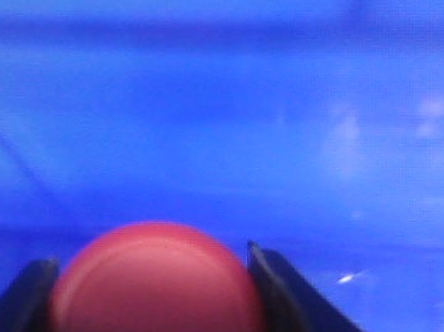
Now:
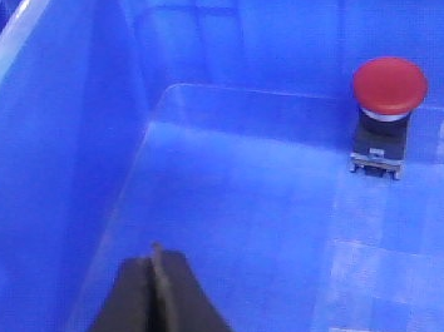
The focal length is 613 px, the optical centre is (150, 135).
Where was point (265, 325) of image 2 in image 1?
out of view
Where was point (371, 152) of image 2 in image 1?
out of view
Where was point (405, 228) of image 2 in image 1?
out of view
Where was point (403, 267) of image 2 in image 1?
out of view
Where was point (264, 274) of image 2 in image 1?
out of view
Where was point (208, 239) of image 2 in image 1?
out of view
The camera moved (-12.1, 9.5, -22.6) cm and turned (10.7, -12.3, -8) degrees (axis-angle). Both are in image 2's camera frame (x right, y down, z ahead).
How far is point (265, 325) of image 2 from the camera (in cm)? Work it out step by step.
Same point in image 1: out of view, so can't triangulate
Depth by eye: about 34.1 cm
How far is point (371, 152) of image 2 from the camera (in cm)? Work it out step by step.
Same point in image 1: out of view, so can't triangulate
Depth by eye: about 35.7 cm
